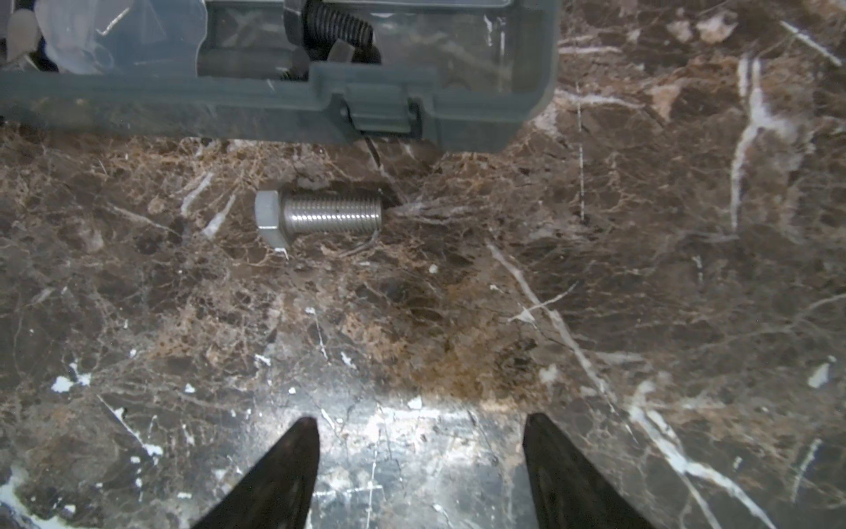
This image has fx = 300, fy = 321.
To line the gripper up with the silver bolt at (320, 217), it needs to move 4 cm to the left.
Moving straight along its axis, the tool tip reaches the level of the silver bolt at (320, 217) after 6 cm.
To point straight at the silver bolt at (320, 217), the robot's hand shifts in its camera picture up.
